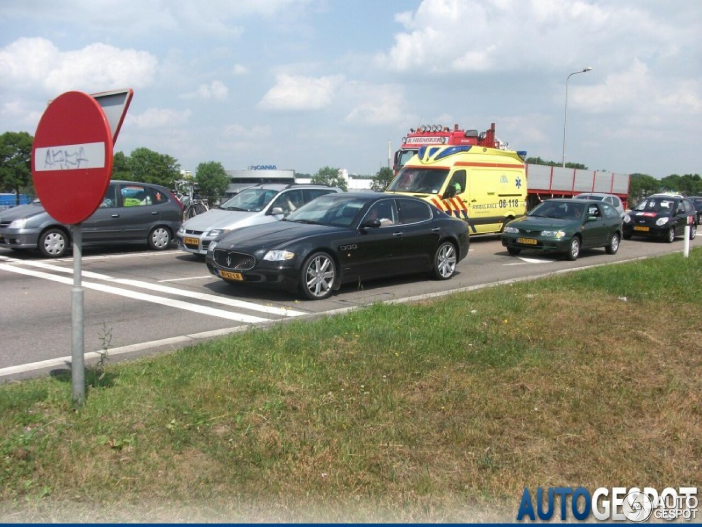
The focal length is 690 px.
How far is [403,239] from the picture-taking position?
11.7 meters

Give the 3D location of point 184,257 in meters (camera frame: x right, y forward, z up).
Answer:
(-3.70, 15.33, 0.13)

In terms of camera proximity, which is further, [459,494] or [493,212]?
[493,212]

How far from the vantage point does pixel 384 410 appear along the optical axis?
4871mm

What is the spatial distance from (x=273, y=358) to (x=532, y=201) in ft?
73.6

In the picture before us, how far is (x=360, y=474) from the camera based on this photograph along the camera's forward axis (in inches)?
157

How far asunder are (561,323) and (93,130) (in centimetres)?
529

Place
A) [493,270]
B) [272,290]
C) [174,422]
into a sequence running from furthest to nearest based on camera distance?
[493,270]
[272,290]
[174,422]

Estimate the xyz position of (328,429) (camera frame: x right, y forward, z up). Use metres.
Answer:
(-0.15, 4.54, -1.09)

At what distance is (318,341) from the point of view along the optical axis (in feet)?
21.6

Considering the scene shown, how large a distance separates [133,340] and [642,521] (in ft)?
18.4

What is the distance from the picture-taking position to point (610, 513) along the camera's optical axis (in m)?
3.78

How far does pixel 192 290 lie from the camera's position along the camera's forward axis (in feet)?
36.0

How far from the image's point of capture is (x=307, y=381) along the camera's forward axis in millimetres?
5355

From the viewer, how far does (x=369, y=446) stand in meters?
4.30

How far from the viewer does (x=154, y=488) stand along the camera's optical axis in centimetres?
383

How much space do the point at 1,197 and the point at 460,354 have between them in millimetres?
27269

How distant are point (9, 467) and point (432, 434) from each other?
256 cm

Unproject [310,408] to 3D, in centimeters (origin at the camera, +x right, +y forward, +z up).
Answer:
(-29, 486, -102)

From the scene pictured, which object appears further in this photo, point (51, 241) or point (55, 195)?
point (51, 241)

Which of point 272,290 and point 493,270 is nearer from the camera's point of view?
point 272,290

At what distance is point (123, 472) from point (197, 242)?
34.1ft

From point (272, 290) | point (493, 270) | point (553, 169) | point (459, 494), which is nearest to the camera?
point (459, 494)
